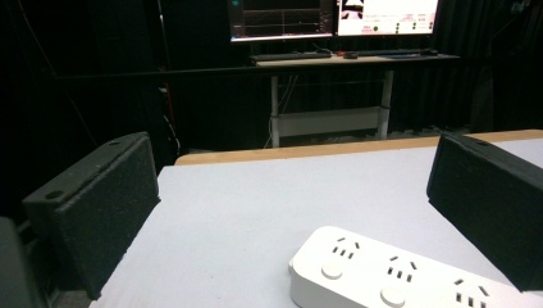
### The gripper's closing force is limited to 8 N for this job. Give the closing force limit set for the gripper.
8 N

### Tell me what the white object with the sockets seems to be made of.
It seems to be made of hard plastic.

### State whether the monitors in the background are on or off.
The monitors are on.

### For the log: distance between the strip at x=397, y=276 and the spot at x=211, y=90? I need it in inches. Just the number.
81.9

### Report the depth value at the spot at x=324, y=50. I need it in inches. Just the number.
71.8

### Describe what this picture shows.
A white power strip lies on a pale tabletop between two dark gripper fingers, with a desk and two lit monitors in the dark background.

### Taking the strip at x=397, y=276 as the closer one, how much farther is the spot at x=386, y=209? I need it in inches. Just the number.
5.2

